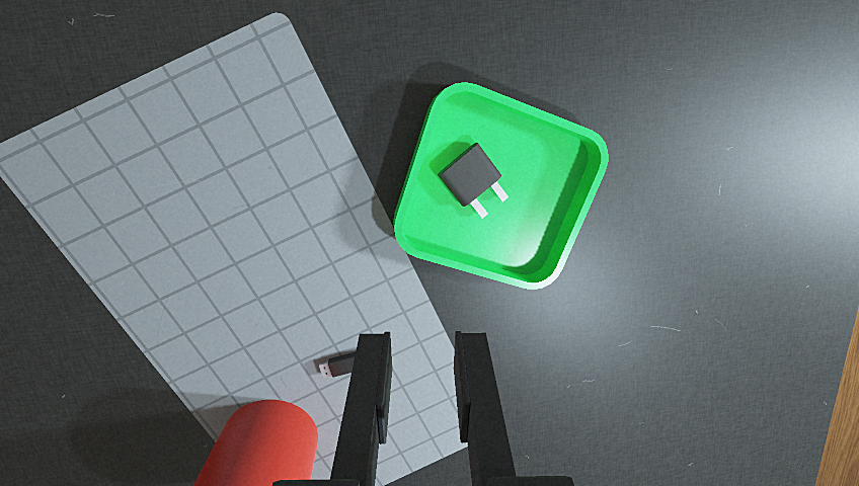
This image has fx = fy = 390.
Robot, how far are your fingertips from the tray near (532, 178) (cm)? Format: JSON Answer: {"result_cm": 24.3}
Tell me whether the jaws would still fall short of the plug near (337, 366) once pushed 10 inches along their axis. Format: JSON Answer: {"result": false}
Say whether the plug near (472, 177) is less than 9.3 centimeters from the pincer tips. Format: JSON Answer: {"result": false}
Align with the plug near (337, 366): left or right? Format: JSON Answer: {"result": "left"}
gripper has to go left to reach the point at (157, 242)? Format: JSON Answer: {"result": true}
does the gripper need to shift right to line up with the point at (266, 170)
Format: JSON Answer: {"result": false}
